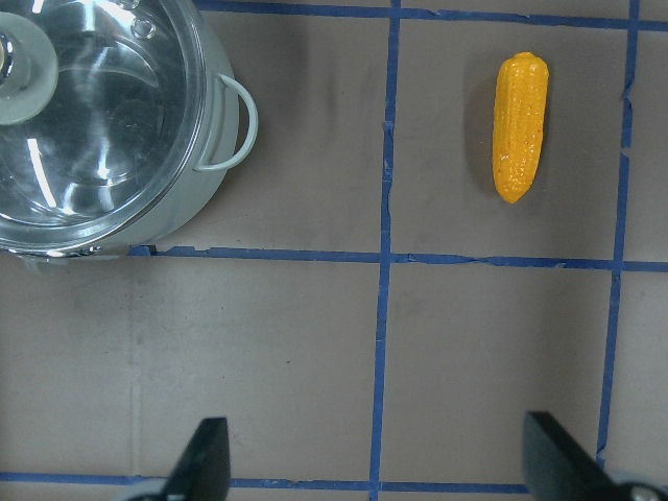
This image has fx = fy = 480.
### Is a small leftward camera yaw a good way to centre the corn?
No

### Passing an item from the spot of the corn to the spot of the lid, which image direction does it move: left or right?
Left

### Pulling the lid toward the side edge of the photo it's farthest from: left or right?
Right

